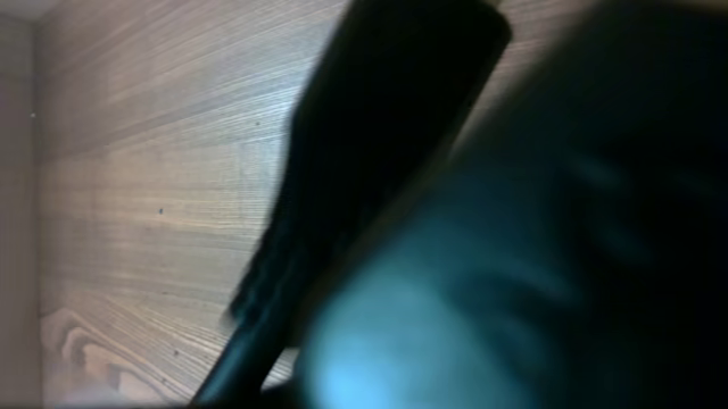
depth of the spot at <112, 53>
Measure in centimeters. About 55 centimeters
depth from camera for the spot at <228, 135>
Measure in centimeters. About 41 centimeters
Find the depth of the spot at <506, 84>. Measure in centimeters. About 25 centimeters
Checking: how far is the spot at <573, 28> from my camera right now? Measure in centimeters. About 23 centimeters
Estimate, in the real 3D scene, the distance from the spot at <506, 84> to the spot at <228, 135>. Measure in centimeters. About 29 centimeters
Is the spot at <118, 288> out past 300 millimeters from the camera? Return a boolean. True
